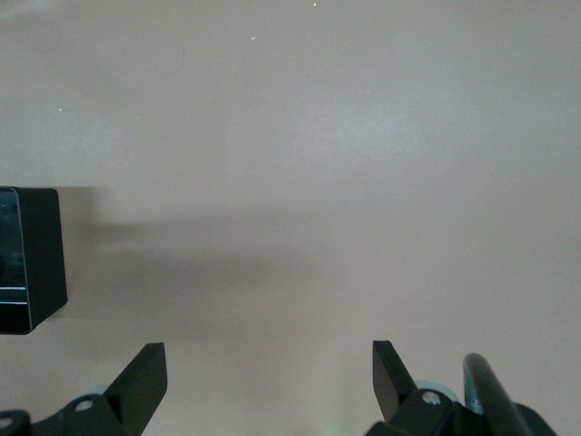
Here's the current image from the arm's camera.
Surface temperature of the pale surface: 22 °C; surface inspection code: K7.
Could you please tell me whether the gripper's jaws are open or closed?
Open, spread apart

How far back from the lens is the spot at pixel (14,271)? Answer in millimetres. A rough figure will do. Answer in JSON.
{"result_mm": 629}

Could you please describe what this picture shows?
Two dark gripper fingers reach in from the bottom edge over a plain, pale greyish surface, with a black box-like object partly in view at the left edge.

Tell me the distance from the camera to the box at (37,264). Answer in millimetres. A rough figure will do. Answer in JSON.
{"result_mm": 570}

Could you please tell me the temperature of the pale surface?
The pale surface's temperature is 22 °C.

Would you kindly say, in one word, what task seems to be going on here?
Reaching

